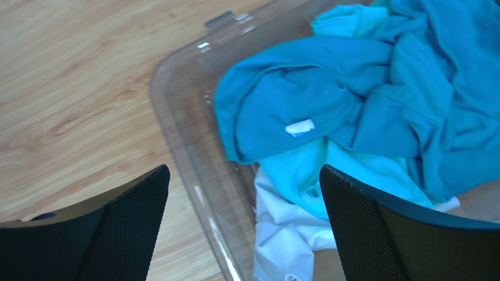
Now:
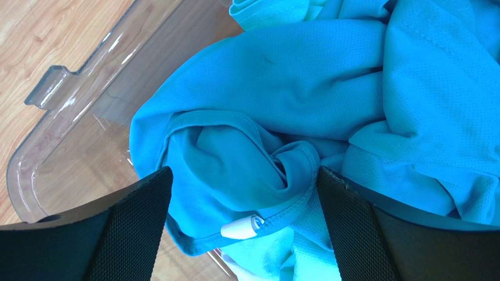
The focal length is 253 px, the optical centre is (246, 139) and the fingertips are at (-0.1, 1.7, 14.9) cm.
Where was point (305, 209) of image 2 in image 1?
[343, 121]
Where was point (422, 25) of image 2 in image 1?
[411, 47]
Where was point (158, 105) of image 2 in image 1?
[258, 60]
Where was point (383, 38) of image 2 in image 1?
[391, 51]
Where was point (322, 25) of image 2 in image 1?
[362, 39]
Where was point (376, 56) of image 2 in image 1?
[387, 58]
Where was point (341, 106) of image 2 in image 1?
[367, 76]
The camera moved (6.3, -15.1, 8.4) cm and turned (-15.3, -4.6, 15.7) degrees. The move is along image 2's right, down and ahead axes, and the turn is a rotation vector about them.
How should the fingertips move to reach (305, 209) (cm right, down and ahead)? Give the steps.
Same point in image 1: (343, 121)
Lens distortion: small
Corrected for the turn = (343, 121) rotated by (15.3, 4.6, -15.7) degrees = (356, 17)
Shift in y = 17 − 209 = -192 px
Pixels from centre = 17 − 139 = -122 px
Depth = (focal length × move down − pixels from centre × move ahead) / shift = (253 × (-15.1) − (-122) × 8.4) / (-192) = (-3820.3 − (-1024.8)) / (-192) = -2795.5 / (-192) = 14.6 cm
Right of the camera = (x − centre x) × depth / focal length = (305 − 246) × 14.6 / 253 = 3.4 cm
Down from the camera = (y − centre y) × depth / focal length = (209 − 139) × 14.6 / 253 = 4.0 cm
Offset = (right, down, depth) − fingertips = (3.4, 4.0, 14.6) − (-0.1, 1.7, 14.9) = (3.5, 2.3, -0.3) cm
Is that point where the fingertips would close? maybe
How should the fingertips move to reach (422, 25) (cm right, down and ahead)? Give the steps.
Same point in image 1: (411, 47)
Lens distortion: small
Corrected for the turn = (411, 47) rotated by (15.3, 4.6, -15.7) degrees = (426, -107)
Shift in y = -107 − 25 = -132 px
Pixels from centre = -107 − 139 = -246 px
Depth = (focal length × move down − pixels from centre × move ahead) / shift = (253 × (-15.1) − (-246) × 8.4) / (-132) = (-3820.3 − (-2066.4)) / (-132) = -1753.9 / (-132) = 13.3 cm
Right of the camera ≈ 9.4 cm
Down from the camera ≈ -6.1 cm
Offset = (right, down, depth) − fingertips = (9.4, -6.1, 13.3) − (-0.1, 1.7, 14.9) = (9.5, -7.8, -1.6) cm
Is that point where the fingertips would close? no
